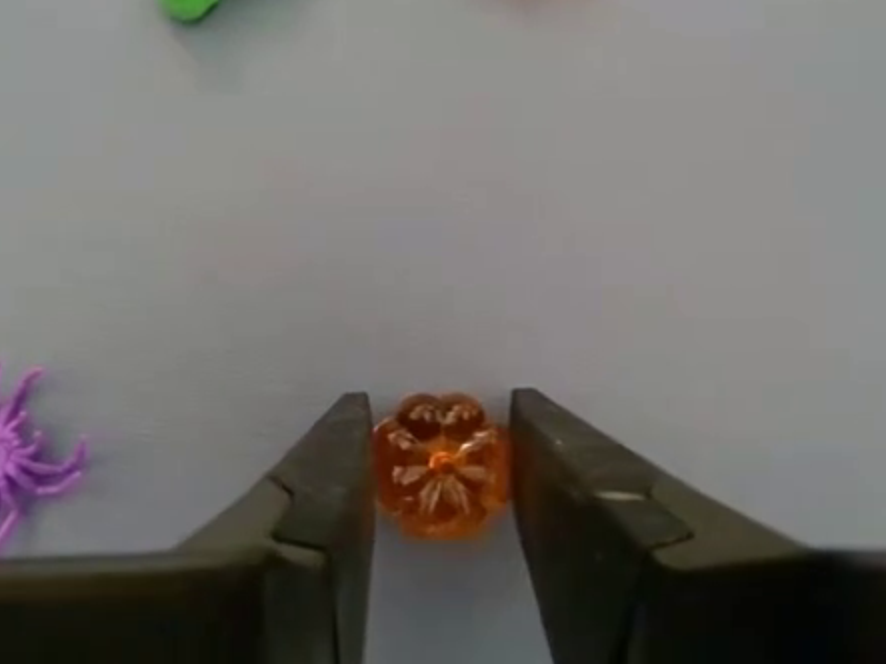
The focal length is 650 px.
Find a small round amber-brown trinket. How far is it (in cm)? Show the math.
Location: (443, 453)
Edge pixels: (441, 397), (441, 537)
Apparent size = 537 − 397 = 140 px
Real size ≈ 2.1 cm
Depth = focal length × real size ÷ apparent size = 650 × 2.1 ÷ 140 = 9.8 cm
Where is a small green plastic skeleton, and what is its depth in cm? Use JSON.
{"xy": [193, 1], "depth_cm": 11.5}
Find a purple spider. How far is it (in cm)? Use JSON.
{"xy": [3, 467], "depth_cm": 10.4}
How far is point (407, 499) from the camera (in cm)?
10.0
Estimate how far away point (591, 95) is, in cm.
11.8
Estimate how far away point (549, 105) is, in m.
0.12
